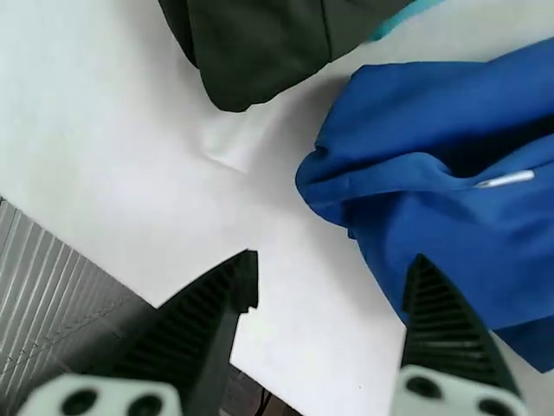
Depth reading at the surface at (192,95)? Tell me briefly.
Looks like 218 mm.

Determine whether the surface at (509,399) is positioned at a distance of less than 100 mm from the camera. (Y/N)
Y

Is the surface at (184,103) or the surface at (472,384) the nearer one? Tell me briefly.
That would be the surface at (472,384).

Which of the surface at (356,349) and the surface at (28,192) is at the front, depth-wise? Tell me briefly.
The surface at (356,349) is in front.

